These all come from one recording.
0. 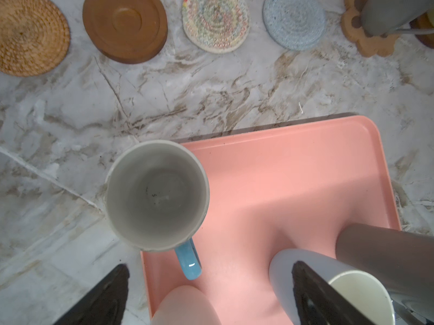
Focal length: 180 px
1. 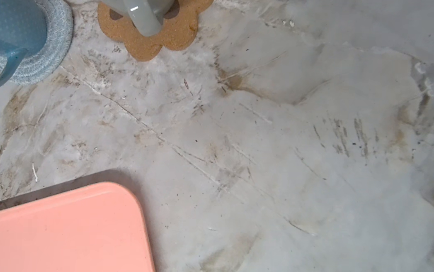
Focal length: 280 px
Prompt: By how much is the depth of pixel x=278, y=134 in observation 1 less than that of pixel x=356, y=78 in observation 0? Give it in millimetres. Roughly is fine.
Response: 87

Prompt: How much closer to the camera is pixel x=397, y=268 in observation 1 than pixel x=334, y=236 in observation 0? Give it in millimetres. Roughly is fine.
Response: 58

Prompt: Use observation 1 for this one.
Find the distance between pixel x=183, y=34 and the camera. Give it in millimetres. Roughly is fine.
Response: 251

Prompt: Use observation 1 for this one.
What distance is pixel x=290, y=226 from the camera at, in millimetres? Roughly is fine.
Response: 233

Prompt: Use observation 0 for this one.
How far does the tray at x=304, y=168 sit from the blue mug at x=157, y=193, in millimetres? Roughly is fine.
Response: 219

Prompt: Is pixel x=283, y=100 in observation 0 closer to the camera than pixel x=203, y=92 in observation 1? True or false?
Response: false

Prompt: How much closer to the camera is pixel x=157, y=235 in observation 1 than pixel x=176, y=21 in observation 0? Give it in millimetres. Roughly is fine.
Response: 38

